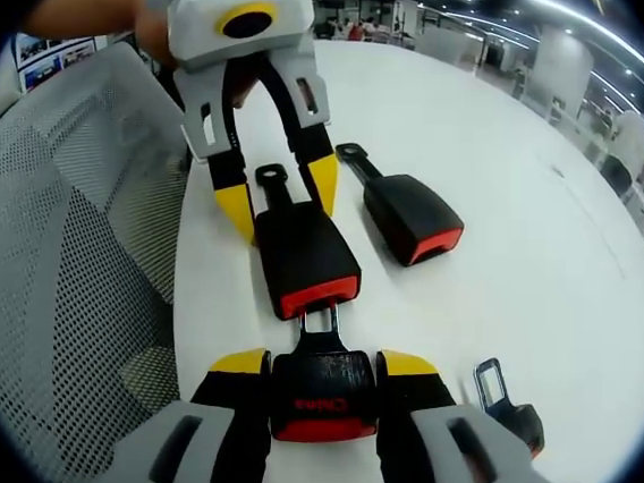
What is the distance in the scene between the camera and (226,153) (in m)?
0.132

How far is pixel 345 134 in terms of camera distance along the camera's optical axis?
26.4 centimetres

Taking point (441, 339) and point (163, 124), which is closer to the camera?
point (441, 339)

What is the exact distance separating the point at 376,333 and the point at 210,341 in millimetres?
103

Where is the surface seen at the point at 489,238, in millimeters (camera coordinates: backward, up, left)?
(-188, 4, -159)

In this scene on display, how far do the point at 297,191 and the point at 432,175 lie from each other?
0.469 ft

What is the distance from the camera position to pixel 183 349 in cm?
12.2

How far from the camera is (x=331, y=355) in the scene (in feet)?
0.360

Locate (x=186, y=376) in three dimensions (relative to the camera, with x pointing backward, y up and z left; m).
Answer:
(-0.111, -0.082, 0.082)

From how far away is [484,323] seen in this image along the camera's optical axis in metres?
0.139

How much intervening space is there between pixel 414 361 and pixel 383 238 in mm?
102

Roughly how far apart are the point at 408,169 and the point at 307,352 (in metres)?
0.201

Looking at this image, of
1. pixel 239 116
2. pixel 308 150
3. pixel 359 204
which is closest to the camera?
pixel 308 150

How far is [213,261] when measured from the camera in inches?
6.45

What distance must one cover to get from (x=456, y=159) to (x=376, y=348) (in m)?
0.246

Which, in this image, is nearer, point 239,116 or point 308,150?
point 308,150

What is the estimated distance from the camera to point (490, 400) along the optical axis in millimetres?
101

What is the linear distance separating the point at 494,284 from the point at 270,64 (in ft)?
0.761

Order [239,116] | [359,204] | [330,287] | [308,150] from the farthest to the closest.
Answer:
[239,116] → [359,204] → [308,150] → [330,287]

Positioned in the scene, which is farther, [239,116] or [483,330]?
[239,116]

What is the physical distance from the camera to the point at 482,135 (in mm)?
305

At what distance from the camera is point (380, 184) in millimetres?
176

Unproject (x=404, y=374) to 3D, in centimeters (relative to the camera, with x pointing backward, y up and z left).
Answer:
(-8.2, -5.3, -3.4)
